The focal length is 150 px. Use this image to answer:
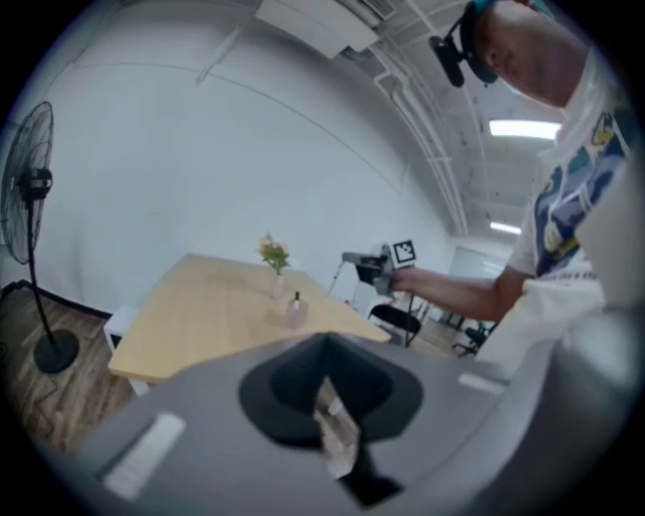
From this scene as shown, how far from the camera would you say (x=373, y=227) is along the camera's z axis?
194.8 centimetres

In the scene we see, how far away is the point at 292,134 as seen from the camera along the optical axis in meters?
1.071

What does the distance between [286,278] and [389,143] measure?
2.266 m

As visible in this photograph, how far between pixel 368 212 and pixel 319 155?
90.0 cm

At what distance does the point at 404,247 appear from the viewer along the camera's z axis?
1.122 feet

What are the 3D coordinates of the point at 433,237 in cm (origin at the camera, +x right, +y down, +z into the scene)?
(294.8, -54.3, 350.0)

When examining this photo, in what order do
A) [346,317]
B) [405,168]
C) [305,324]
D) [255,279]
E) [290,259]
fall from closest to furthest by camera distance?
[305,324]
[346,317]
[255,279]
[290,259]
[405,168]

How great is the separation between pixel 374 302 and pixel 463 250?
5.385 m

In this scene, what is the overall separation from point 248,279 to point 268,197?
67.8 centimetres

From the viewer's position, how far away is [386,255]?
36.7 centimetres

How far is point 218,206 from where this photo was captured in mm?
939

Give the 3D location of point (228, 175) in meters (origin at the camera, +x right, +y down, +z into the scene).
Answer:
(-0.683, -0.593, 0.917)

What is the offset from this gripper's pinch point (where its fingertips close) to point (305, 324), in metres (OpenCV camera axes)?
(-0.078, 0.222, 0.488)

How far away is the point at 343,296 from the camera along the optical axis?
76.95 inches

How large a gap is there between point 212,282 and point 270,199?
0.784 metres

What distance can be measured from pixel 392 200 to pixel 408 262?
6.914 ft

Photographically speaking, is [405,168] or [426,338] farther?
[426,338]

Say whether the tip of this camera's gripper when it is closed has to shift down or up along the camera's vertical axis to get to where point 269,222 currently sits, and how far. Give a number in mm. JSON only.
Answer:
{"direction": "up", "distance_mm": 344}

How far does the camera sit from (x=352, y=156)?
1.472 metres

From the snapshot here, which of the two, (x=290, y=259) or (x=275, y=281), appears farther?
(x=290, y=259)

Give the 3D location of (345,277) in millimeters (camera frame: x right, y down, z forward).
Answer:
(279, 250, 1873)

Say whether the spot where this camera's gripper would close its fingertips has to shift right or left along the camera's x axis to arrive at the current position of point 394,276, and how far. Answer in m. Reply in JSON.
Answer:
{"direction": "right", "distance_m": 0.170}

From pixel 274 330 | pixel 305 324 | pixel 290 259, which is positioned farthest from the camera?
pixel 290 259

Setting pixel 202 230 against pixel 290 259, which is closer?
pixel 202 230

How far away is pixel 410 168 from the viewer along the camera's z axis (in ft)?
7.223

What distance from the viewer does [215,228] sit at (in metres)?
0.964

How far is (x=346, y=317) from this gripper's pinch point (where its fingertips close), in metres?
0.715
